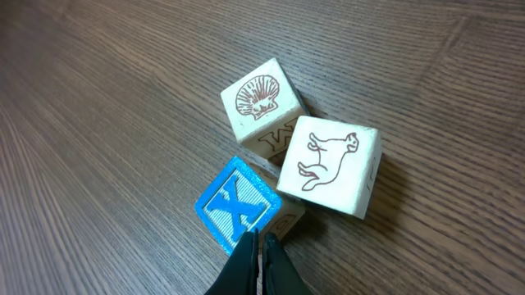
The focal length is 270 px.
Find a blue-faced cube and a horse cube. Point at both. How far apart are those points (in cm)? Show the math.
Blue-faced cube: pixel (239, 206), depth: about 10.2 cm
Horse cube: pixel (330, 165), depth: about 9.2 cm
Offset in the image plane: about 3.6 cm
Depth offset = 10.2 - 9.2 = 1.0 cm
Total distance = sqrt(offset in the image plane^2 + depth offset^2) = sqrt(3.6^2 + 1.0^2) = 3.7 cm
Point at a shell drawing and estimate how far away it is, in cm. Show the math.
Location: (256, 103)
Edges: (237, 108), (279, 85)
Apparent size = sqrt((279 - 237)^2 + (108 - 85)^2) = 48 px
Real size: about 2.0 cm
Distance = focal length * real size / apparent size = 270 * 2.0 / 48 = 11.2 cm
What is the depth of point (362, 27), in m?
0.14
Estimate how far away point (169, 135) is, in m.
0.17
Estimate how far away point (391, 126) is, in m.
0.12
